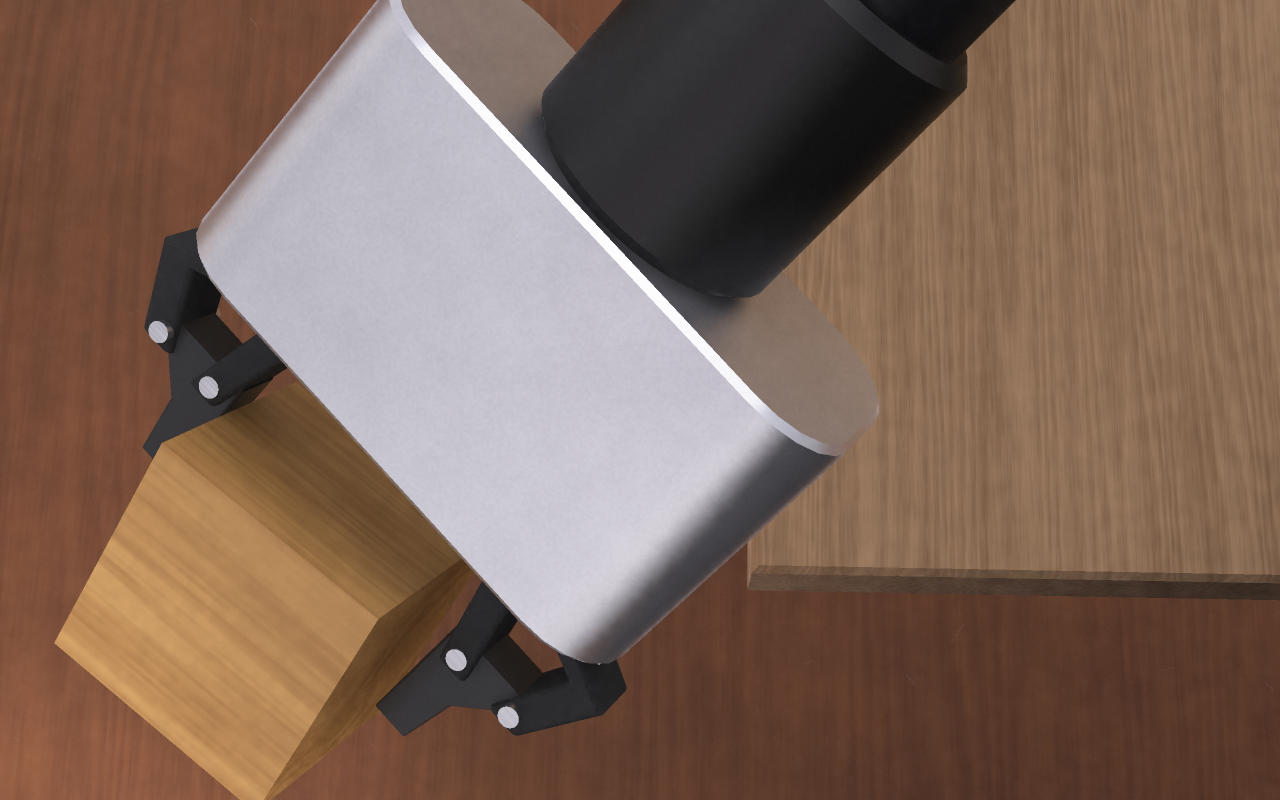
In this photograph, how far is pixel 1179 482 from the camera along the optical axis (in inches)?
20.51

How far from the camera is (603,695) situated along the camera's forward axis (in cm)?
36.0

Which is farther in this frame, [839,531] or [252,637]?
[839,531]

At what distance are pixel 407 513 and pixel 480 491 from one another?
0.173 feet

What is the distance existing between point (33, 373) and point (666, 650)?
1.622ft

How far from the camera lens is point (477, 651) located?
362 millimetres

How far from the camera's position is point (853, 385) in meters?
0.342

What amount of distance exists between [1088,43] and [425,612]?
0.291m

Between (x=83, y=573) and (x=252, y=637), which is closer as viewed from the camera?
(x=252, y=637)

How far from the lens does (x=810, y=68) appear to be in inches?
11.54

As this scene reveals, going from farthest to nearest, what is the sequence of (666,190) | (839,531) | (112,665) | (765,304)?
(839,531) → (112,665) → (765,304) → (666,190)

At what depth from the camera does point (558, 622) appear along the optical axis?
333 millimetres

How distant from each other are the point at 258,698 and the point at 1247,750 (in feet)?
3.393

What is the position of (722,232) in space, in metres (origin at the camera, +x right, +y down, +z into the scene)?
(0.014, -0.028, 0.310)

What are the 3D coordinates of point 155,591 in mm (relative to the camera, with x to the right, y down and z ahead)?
(-94, 37, 363)

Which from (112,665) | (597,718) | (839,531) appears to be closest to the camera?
(112,665)

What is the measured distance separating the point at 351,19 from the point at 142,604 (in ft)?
3.628

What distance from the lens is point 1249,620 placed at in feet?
4.207

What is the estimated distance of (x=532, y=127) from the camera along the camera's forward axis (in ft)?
1.055

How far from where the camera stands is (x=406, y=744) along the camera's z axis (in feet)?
4.150

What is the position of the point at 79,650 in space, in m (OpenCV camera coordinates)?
(-0.112, 0.050, 0.374)

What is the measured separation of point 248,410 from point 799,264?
20.8 cm

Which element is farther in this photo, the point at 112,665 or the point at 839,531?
the point at 839,531
